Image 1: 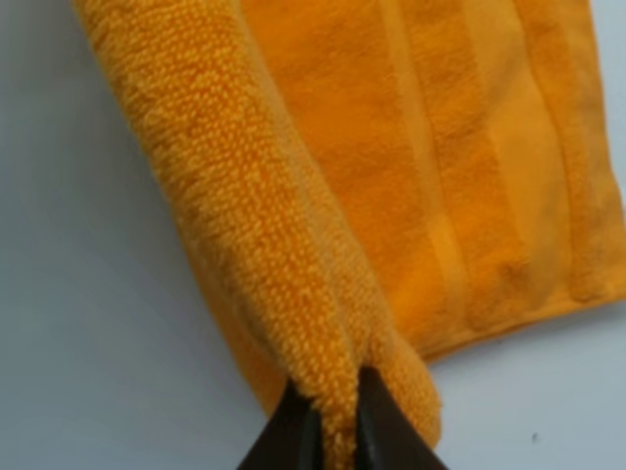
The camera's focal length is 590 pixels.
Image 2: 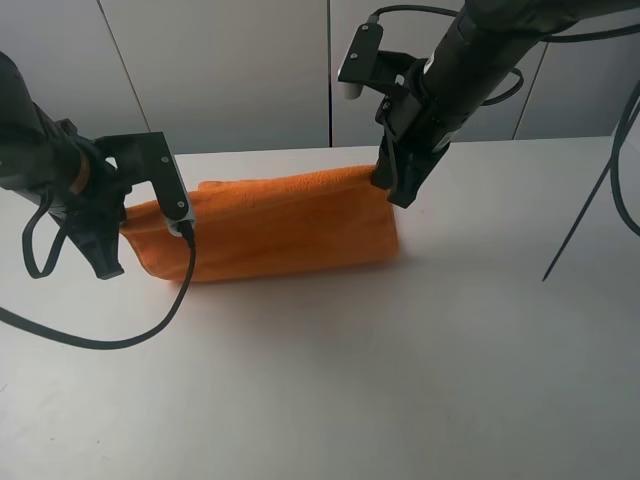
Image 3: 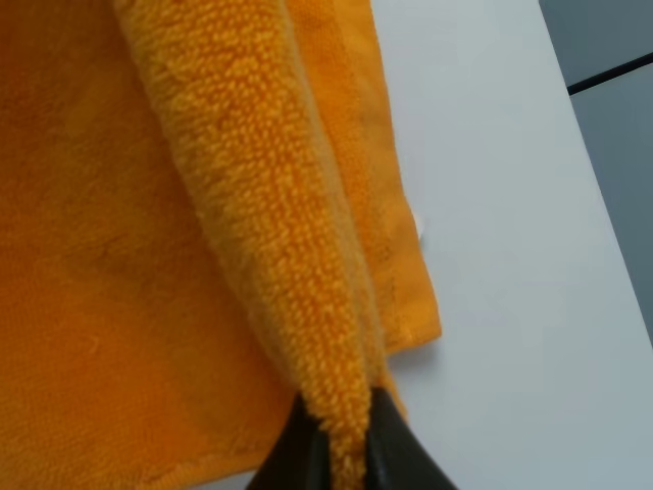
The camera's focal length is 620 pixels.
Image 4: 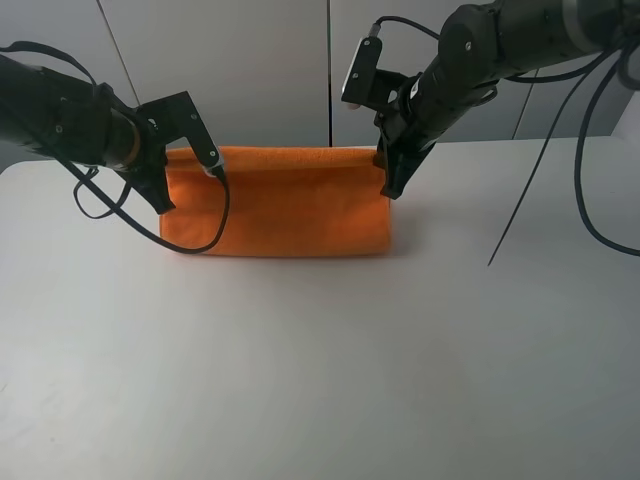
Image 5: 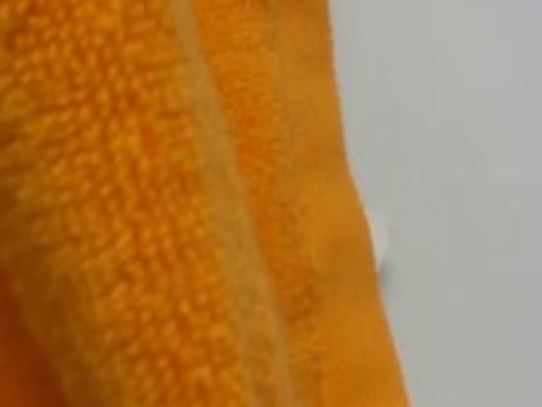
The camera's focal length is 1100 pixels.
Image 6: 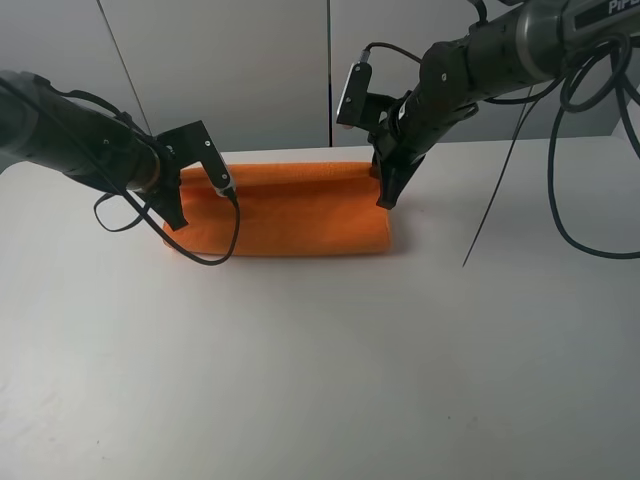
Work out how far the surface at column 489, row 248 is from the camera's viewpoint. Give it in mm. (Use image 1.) 252 millimetres
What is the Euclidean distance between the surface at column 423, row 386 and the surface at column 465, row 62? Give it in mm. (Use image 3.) 147 millimetres
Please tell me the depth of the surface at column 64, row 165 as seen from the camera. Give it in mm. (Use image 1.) 242 millimetres
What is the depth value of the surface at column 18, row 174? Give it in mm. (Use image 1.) 239 millimetres
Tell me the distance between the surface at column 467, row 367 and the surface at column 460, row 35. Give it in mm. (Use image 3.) 150 millimetres
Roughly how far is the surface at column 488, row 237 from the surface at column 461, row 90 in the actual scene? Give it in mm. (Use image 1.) 63 millimetres
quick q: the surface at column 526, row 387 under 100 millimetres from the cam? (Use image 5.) no
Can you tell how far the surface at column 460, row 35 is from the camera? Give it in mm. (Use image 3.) 287 millimetres
